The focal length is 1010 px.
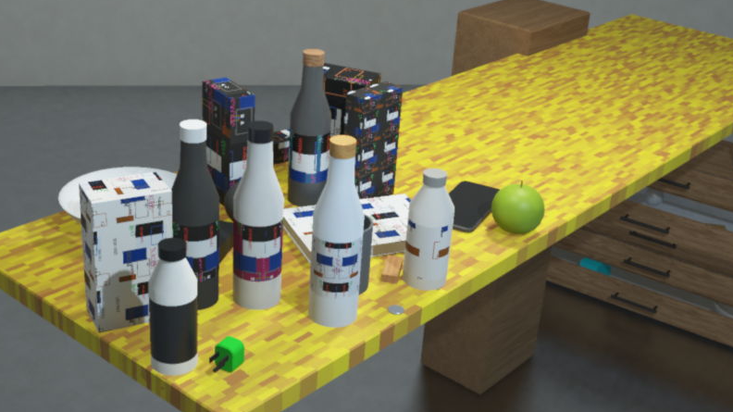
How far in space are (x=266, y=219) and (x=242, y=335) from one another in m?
0.139

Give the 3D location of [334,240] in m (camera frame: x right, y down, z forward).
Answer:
(-0.037, 0.039, 1.170)

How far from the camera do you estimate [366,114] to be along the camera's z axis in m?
1.453

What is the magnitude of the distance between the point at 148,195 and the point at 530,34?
132.9cm

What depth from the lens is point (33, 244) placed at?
135.4cm

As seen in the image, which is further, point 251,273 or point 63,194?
point 63,194

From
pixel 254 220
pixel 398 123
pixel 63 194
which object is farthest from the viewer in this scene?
pixel 398 123

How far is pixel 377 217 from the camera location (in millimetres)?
1456

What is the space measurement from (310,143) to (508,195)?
294mm

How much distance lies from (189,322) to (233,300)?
6.64 inches

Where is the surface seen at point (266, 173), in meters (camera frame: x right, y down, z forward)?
(-0.117, -0.038, 1.183)

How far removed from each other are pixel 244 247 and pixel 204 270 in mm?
56

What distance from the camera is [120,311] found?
1.178 metres

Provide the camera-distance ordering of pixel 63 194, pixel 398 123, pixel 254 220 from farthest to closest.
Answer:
pixel 398 123 → pixel 63 194 → pixel 254 220

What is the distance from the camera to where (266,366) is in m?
1.140

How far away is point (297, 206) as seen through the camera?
1511 mm

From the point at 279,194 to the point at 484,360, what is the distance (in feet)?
5.081

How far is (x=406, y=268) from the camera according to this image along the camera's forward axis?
1.319 m

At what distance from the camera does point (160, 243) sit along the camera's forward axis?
1.069 metres

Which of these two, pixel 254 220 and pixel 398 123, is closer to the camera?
pixel 254 220

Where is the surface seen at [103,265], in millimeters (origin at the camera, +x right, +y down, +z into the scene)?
(-297, 67, 1142)

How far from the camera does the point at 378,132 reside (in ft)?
4.891
